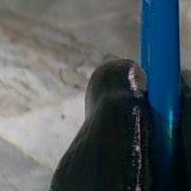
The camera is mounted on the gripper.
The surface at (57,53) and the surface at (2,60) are 146 millimetres apart.
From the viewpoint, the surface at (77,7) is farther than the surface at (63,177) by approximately 971 millimetres.
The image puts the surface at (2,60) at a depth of 1029 millimetres.
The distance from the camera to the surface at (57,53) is 993 millimetres.
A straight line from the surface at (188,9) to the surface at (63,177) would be 948 millimetres long.
